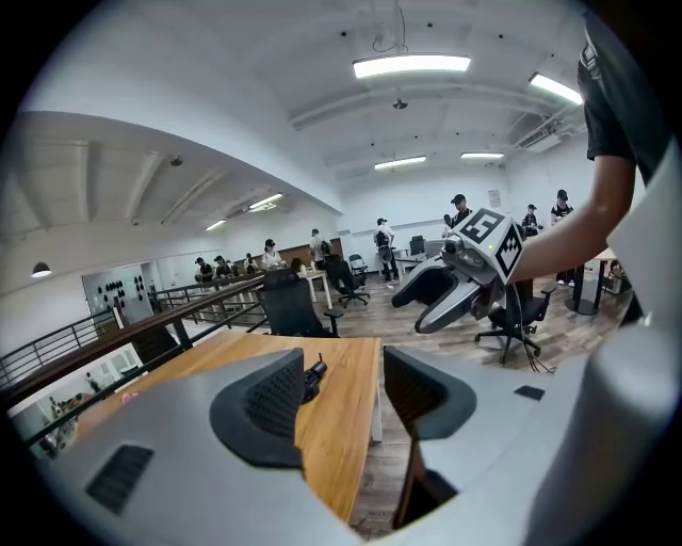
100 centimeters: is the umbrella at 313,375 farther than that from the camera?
No
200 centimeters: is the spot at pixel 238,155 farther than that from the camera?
No
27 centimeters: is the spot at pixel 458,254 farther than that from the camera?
No
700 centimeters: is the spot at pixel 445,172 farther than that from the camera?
No
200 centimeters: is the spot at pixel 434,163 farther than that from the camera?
Yes
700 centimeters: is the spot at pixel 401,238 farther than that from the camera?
No
